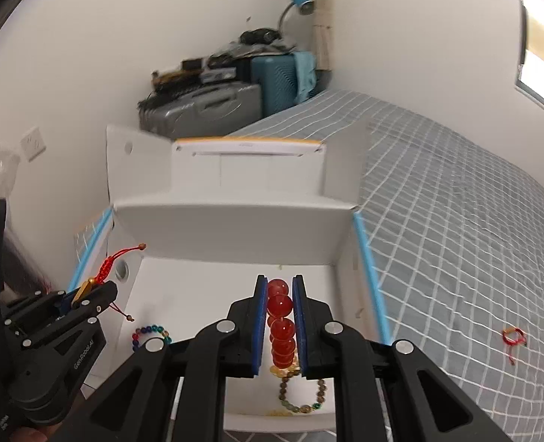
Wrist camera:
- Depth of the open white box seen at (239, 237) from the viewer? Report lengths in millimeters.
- Approximately 305 millimeters.
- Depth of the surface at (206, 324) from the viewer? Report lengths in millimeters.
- Approximately 276 millimeters.
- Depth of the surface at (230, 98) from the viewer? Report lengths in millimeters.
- Approximately 743 millimeters.
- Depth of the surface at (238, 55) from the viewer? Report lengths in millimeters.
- Approximately 751 millimeters.
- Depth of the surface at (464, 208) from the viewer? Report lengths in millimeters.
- Approximately 477 millimeters.
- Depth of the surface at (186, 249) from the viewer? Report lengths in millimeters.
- Approximately 329 millimeters.
